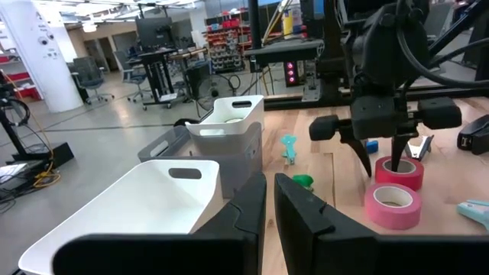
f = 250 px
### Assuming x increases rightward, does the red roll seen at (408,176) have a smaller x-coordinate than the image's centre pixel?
No.

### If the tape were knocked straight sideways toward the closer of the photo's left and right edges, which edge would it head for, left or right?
Right.

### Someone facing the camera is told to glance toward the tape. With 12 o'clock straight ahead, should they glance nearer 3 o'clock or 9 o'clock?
9 o'clock.

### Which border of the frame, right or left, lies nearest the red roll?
Right.

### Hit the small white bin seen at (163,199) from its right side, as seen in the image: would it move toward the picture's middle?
No.

